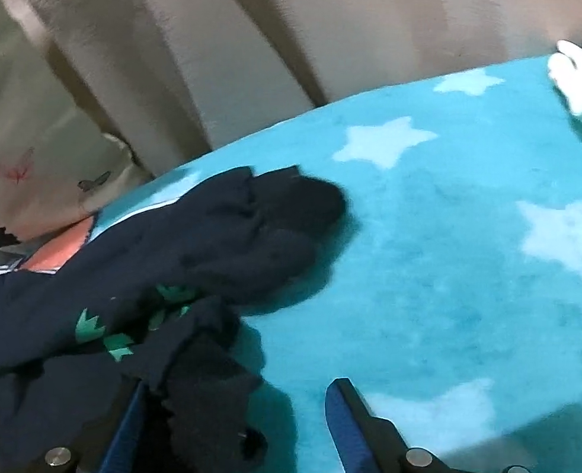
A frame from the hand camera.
(1) What's the distance from my viewpoint to the surface at (488, 435)?
Solution: 8.9cm.
(2) which one is more distant the surface at (351, 133) or the surface at (324, 461)
Solution: The surface at (351, 133).
(3) Depth to the surface at (485, 24), please.
Solution: 23.9cm.
(4) What is the Euclidean distance between the surface at (485, 24) and the surface at (323, 57)?
Solution: 14.9cm.
